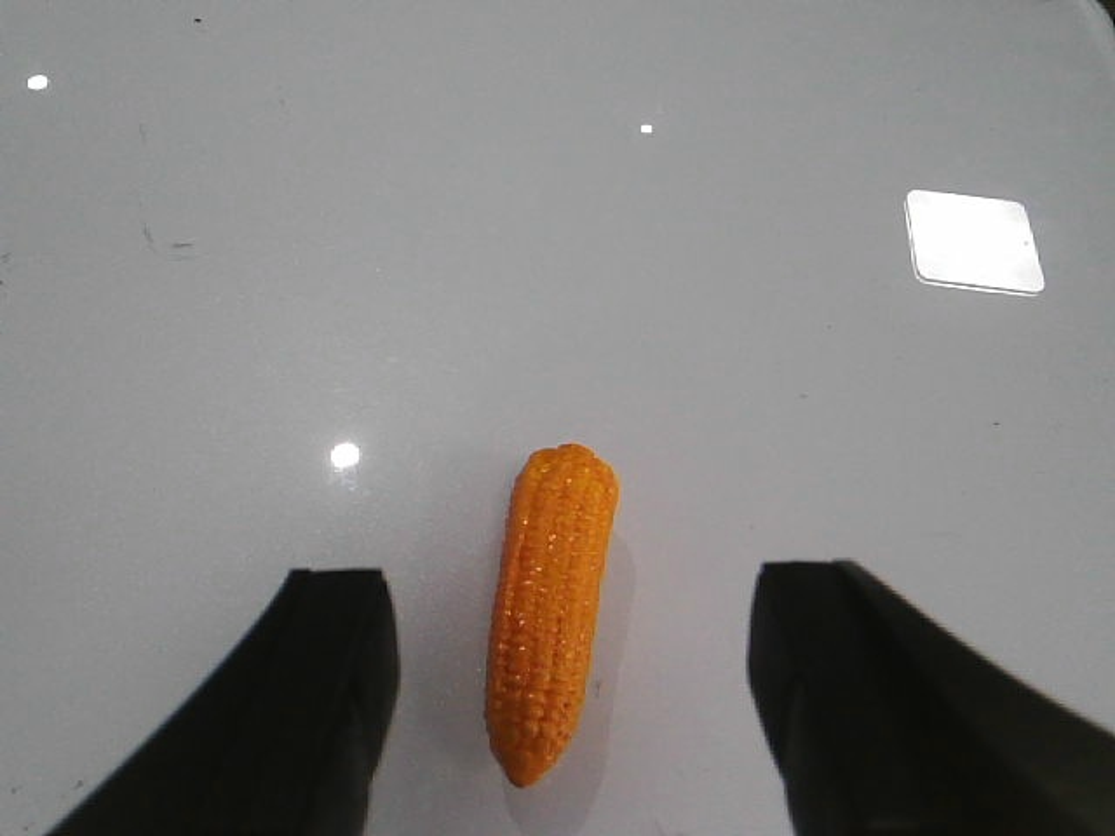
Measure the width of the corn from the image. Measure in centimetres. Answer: Around 4.2 cm.
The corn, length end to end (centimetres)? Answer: Around 13.8 cm.
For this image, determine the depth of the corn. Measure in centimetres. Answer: Around 33.2 cm.
